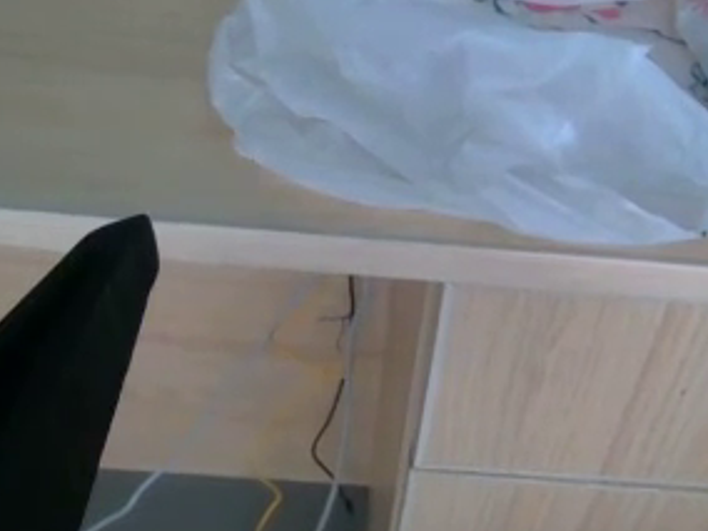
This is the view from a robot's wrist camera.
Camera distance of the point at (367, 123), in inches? Roughly 12.9 inches
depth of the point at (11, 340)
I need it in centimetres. Roughly 9.8 centimetres
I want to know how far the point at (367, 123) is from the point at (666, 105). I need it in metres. Roughly 0.123 metres
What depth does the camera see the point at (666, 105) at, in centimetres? Roughly 24.2 centimetres
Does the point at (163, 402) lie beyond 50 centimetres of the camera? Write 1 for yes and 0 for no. 1
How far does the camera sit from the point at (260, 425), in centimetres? Roughly 118.5 centimetres
